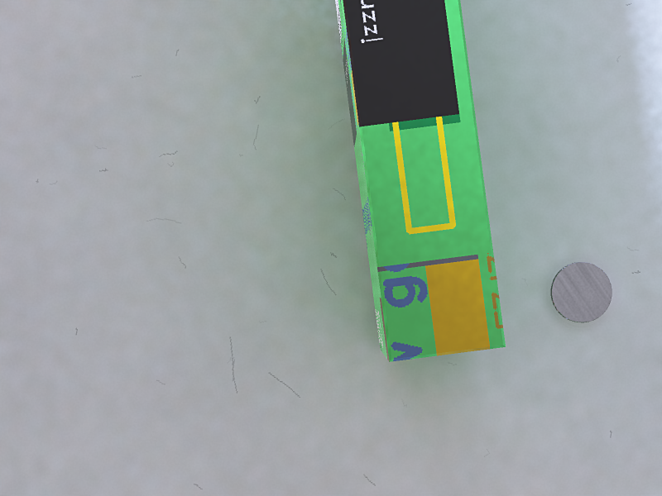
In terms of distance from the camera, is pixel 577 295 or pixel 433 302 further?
pixel 577 295

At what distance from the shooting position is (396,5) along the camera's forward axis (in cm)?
43.7

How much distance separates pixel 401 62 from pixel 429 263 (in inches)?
2.51

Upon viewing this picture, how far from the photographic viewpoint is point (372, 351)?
51.7cm

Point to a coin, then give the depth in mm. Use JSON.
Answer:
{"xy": [581, 292], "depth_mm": 516}

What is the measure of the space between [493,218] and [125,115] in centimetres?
14.3

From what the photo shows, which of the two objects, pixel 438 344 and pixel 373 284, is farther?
pixel 373 284

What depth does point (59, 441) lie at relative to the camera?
0.52 meters

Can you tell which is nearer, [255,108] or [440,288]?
[440,288]

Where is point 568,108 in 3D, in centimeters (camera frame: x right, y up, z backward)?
(8.9, 5.2, -51.9)

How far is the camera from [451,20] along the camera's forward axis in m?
0.44

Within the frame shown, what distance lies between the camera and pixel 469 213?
1.428 feet

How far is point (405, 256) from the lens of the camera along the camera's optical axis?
0.43 m

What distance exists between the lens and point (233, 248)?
518 millimetres

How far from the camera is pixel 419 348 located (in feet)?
1.42

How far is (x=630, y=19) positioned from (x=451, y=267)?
146mm

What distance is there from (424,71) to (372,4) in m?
0.03

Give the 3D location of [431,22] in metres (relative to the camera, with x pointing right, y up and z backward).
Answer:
(0.032, 0.071, -0.437)
